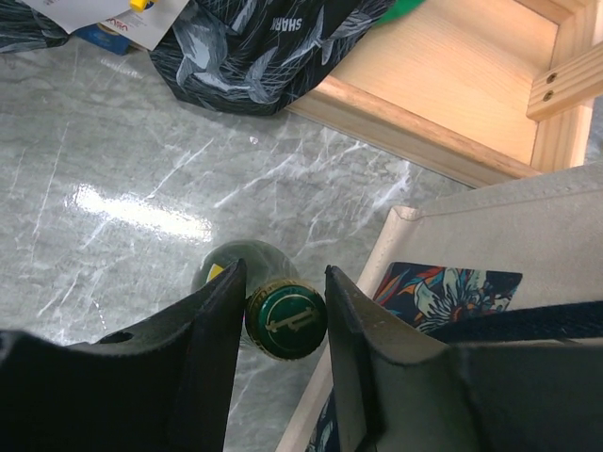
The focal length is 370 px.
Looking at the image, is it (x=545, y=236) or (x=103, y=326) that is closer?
(x=545, y=236)

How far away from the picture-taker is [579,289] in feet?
0.499

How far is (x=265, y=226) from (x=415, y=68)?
21.7 centimetres

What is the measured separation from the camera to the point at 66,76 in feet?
0.931

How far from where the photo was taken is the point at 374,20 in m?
0.302

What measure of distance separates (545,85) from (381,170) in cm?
20.4

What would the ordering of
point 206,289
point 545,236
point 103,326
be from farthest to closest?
point 103,326 > point 545,236 > point 206,289

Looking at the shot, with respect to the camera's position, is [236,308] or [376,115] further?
[376,115]

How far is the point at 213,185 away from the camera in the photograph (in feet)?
1.002

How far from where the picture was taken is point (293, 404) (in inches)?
12.05

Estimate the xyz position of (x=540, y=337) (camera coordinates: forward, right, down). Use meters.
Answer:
(0.130, 0.086, 0.039)

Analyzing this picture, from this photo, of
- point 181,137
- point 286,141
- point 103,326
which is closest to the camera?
point 103,326

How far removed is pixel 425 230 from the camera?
29.3 cm

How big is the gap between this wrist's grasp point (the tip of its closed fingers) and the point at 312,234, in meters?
0.175

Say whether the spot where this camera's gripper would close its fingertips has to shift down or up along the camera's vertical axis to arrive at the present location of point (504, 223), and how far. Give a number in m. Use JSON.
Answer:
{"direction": "up", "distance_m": 0.020}

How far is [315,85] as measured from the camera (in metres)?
0.280

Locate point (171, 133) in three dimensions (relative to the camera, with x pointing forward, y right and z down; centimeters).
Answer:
(30.0, -10.5, -7.8)

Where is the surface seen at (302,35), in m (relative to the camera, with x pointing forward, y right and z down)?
(0.244, 0.002, -0.129)

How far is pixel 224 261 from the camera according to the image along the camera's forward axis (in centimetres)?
21.1

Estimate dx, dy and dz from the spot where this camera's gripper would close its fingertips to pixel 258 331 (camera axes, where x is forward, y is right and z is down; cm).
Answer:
(-2.8, -0.8, 1.6)

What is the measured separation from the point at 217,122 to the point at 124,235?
4.66 inches

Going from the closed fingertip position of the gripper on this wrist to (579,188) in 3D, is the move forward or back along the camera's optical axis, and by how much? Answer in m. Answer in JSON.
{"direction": "forward", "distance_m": 0.021}

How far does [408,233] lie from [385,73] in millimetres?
155

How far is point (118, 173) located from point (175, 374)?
261 millimetres

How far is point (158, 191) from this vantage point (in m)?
0.294

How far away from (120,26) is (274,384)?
0.950ft

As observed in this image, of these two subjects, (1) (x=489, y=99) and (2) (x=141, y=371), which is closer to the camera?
(2) (x=141, y=371)
